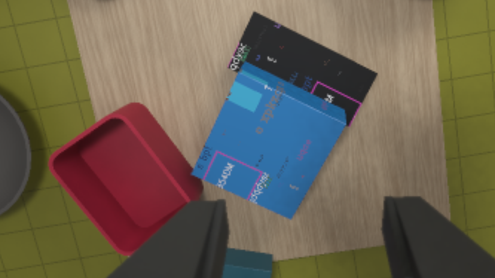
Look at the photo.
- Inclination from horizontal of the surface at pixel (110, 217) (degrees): 90
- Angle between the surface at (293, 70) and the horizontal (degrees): 0
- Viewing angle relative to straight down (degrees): 15
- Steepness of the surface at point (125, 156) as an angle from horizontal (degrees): 0
